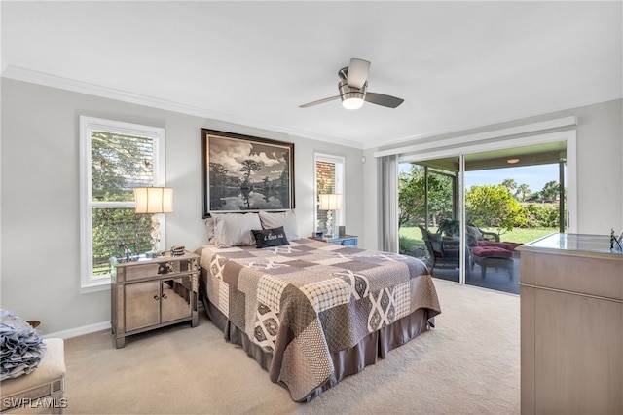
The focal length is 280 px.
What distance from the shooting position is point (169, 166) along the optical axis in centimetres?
338

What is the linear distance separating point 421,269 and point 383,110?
2.12 metres

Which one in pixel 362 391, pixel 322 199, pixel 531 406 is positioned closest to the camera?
pixel 531 406

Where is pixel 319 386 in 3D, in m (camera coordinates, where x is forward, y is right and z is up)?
(1.72, 0.05, -1.10)

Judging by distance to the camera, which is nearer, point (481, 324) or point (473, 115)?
point (481, 324)

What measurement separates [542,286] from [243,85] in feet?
9.73

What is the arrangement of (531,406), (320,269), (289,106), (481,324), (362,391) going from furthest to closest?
1. (289,106)
2. (481,324)
3. (320,269)
4. (362,391)
5. (531,406)

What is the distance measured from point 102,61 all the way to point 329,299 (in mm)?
2757

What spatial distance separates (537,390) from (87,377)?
300 cm

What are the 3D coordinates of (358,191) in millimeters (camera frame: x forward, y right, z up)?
(5711, 967, 329)

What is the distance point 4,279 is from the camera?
249cm

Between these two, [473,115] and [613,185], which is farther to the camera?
[473,115]

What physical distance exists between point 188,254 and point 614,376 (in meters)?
3.30

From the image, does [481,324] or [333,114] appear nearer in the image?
[481,324]

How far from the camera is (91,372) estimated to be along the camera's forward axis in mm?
2158

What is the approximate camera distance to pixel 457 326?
2.96 meters

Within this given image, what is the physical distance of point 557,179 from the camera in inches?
144

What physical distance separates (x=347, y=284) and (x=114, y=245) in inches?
103

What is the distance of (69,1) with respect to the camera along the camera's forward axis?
173 cm

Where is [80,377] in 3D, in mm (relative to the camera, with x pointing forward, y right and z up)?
(2096, -1738, -1277)

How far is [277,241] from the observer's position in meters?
3.58

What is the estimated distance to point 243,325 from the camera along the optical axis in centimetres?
237

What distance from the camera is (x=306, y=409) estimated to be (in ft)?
5.78
